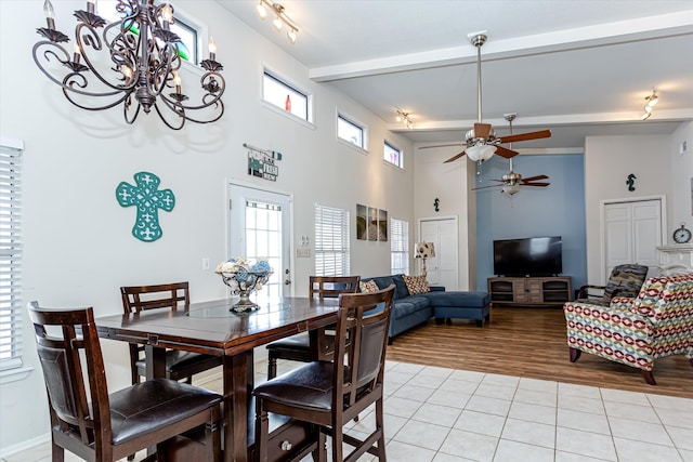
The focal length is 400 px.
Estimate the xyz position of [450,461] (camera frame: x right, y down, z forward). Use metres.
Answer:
(0.63, 1.38, 2.37)

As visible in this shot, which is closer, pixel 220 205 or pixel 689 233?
pixel 220 205

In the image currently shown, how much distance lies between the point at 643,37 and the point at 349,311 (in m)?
4.54

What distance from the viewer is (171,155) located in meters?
3.55

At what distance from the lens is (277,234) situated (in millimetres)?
4836

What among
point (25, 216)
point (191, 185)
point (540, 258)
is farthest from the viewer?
point (540, 258)

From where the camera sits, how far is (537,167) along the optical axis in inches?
371

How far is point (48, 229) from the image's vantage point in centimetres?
270

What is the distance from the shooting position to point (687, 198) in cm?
661

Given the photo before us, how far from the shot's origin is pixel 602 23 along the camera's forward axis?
414cm

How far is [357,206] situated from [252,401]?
15.3ft

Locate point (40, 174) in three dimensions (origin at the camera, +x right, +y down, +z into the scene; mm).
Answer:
(-2061, -379, 2666)

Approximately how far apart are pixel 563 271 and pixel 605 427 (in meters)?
7.04

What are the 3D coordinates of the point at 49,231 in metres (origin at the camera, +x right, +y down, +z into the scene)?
(-2.03, 0.00, 2.70)

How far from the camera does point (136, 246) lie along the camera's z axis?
3240 mm

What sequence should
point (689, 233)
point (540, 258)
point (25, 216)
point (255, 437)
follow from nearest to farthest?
point (255, 437), point (25, 216), point (689, 233), point (540, 258)

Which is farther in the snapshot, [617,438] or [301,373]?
[617,438]

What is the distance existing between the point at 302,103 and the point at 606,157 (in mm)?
6301

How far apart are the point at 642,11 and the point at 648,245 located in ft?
16.9

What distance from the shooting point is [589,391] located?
11.5ft

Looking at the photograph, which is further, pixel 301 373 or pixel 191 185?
pixel 191 185

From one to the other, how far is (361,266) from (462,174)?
3.66 metres

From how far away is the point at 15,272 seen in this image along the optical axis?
8.28 ft
